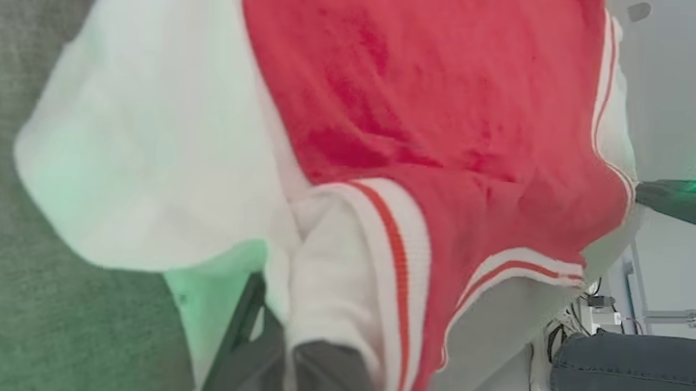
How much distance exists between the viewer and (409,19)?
153mm

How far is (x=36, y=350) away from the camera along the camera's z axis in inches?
3.28

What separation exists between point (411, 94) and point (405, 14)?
0.081 feet

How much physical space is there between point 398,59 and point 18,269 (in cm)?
11.1

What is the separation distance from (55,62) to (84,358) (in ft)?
0.184

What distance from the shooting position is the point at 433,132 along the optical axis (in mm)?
158

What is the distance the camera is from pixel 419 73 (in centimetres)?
15.5

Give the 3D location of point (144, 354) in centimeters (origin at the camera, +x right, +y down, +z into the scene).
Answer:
(-4.2, 3.3, 9.8)

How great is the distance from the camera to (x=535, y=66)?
22.7 cm

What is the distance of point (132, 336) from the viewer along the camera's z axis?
9.7cm

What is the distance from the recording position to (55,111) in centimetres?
7.6

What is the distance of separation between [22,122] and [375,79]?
0.088 m

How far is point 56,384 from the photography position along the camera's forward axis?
0.086 m

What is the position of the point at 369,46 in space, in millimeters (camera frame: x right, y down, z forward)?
(6, -41, 137)

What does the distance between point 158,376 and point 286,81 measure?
72 mm

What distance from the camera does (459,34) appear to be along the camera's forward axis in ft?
0.580

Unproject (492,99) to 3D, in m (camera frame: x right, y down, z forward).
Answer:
(0.053, -0.036, 0.190)
